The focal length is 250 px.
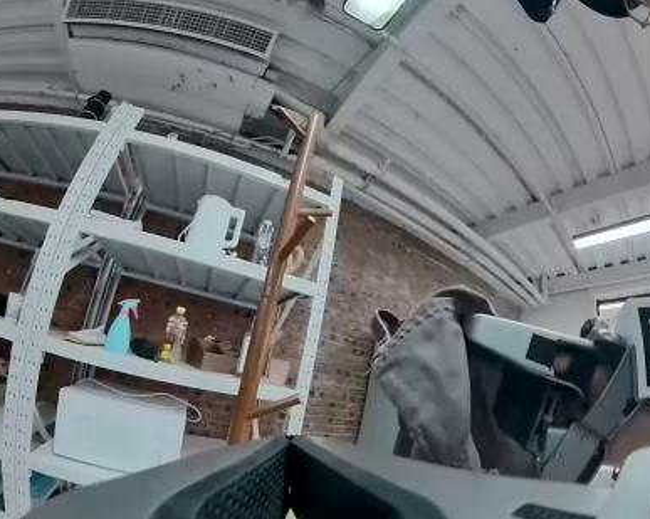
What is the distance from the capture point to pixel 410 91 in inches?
63.65

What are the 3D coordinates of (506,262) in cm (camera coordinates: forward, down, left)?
(253.0, -3.6, -194.7)

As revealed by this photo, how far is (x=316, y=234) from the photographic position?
1.921 metres

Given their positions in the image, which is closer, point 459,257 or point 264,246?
point 264,246

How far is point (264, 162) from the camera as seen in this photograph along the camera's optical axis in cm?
187.9

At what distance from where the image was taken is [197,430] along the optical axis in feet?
3.614

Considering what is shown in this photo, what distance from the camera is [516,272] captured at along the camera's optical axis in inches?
104.19

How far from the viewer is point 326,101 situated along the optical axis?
1781mm

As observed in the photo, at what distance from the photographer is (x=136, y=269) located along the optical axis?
114.4 centimetres

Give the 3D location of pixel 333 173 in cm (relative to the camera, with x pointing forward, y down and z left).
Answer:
(186.4, -62.2, -6.7)

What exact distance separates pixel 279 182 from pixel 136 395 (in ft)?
3.373

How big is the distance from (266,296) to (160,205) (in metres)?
1.326

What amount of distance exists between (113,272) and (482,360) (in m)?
1.552

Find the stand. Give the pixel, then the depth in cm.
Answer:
[269,293], 43.3 cm

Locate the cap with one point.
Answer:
(427, 383)

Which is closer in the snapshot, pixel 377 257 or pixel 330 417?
pixel 330 417

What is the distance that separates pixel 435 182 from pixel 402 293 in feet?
3.480

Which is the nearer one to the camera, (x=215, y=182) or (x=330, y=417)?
(x=215, y=182)

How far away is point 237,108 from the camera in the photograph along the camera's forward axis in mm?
1503
